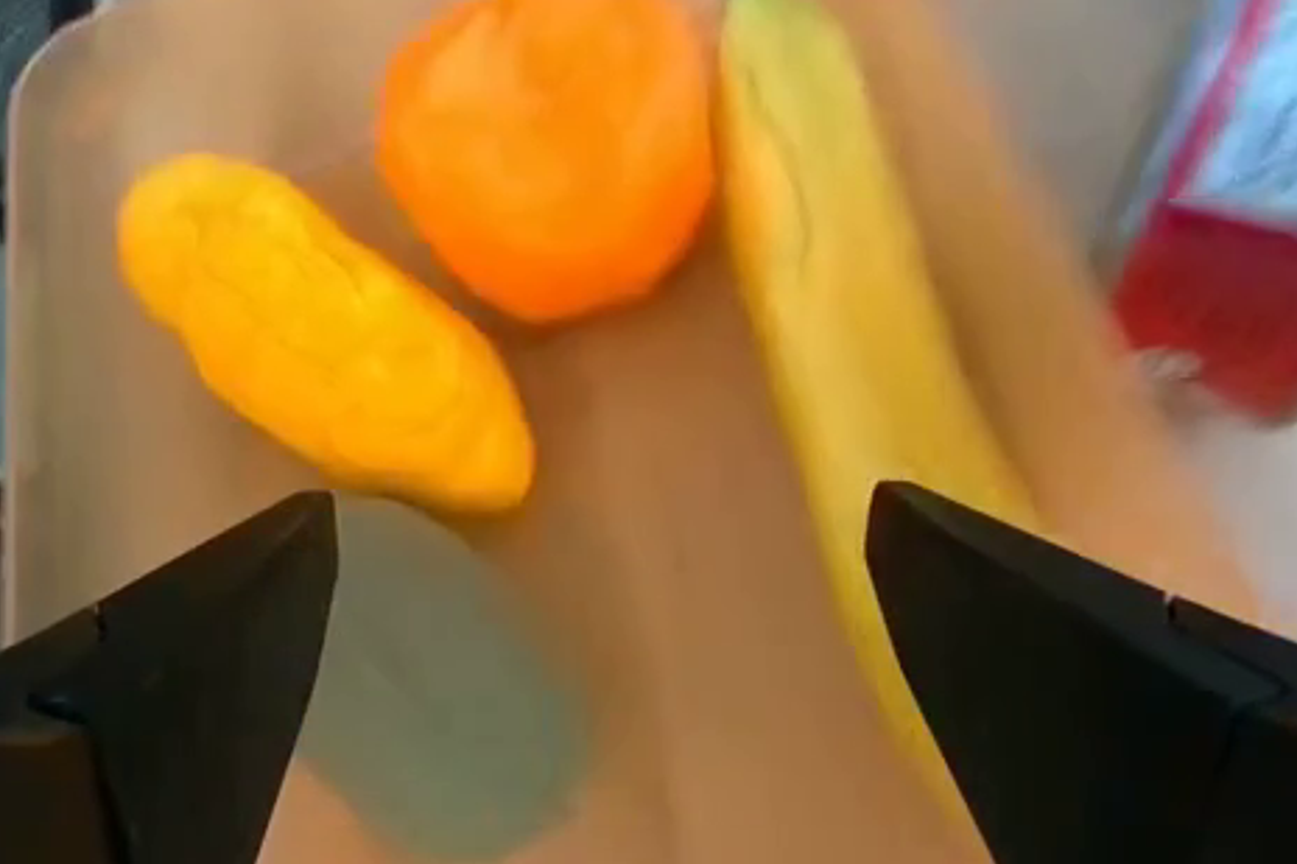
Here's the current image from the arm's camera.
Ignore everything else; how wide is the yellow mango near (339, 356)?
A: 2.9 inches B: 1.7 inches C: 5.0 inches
B

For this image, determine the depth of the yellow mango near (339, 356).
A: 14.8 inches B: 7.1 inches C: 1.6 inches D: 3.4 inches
B

